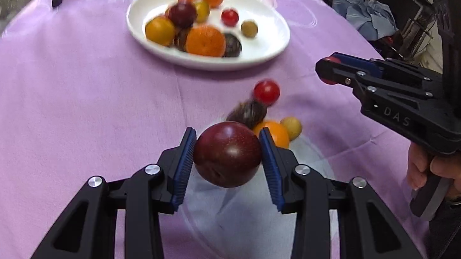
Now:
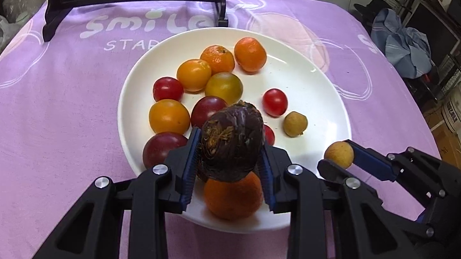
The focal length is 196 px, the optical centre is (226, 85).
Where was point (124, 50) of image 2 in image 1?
[124, 1]
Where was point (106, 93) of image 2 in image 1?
[112, 22]
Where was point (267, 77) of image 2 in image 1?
hidden
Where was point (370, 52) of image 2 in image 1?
[318, 5]
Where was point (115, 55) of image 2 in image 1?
[117, 4]
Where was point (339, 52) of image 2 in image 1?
[288, 2]
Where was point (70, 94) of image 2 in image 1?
[83, 26]
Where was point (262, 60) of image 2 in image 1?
out of view
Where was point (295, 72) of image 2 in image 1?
[247, 7]
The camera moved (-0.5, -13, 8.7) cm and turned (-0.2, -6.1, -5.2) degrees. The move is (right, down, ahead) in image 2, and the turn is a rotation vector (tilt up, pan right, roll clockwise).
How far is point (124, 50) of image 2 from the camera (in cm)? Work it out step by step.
Match in image 1: (124, 1)
Lens distortion: too large to triangulate
Depth by eye ≈ 24.6 cm
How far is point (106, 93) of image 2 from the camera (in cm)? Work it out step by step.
Match in image 1: (112, 22)
Lens distortion: too large to triangulate
Depth by eye ≈ 20.0 cm
